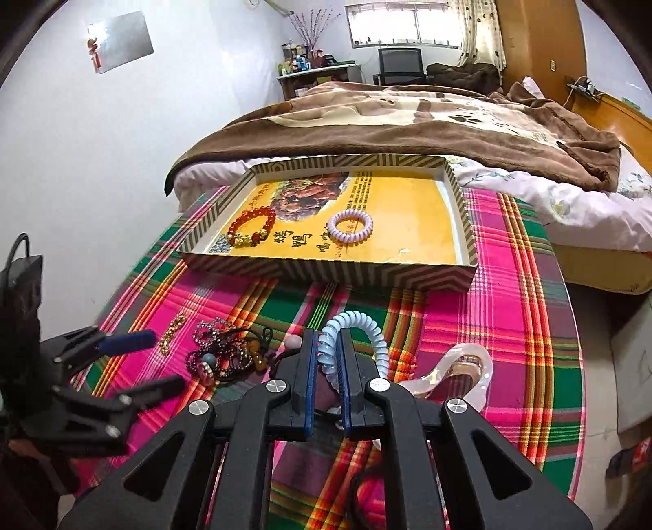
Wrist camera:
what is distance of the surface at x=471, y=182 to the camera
Roughly 423 mm from the viewpoint.
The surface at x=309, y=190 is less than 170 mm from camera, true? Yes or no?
No.
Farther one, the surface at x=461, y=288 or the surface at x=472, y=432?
I think the surface at x=461, y=288.
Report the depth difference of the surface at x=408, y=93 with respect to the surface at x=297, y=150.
515 mm farther.
